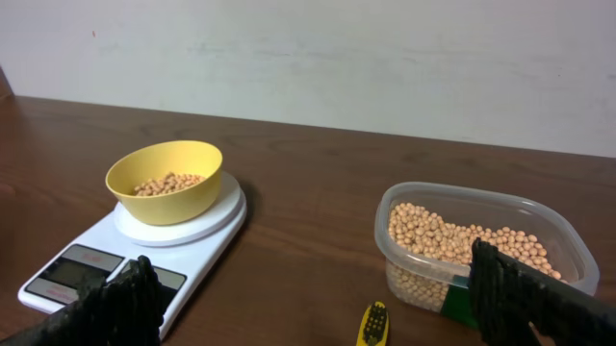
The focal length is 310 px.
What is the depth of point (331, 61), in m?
0.574
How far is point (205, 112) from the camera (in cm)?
70.6
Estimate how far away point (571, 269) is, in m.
0.241
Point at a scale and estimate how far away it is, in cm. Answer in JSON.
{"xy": [183, 246], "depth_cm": 31.8}
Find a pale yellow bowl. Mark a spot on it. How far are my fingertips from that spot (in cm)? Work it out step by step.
Where the fingertips would meet: pixel (304, 285), depth ≈ 9.5 cm
Pale yellow bowl: pixel (180, 157), depth ≈ 38.6 cm
Ahead = object depth − fingertip depth = 38.6 − 9.5 = 29.1 cm
Right of the fingertips ≈ -15.4 cm
Down from the fingertips ≈ -5.3 cm
Distance = √(ahead² + right² + down²) = √(29.1² + (-15.4)² + (-5.3)²) = 33.3 cm
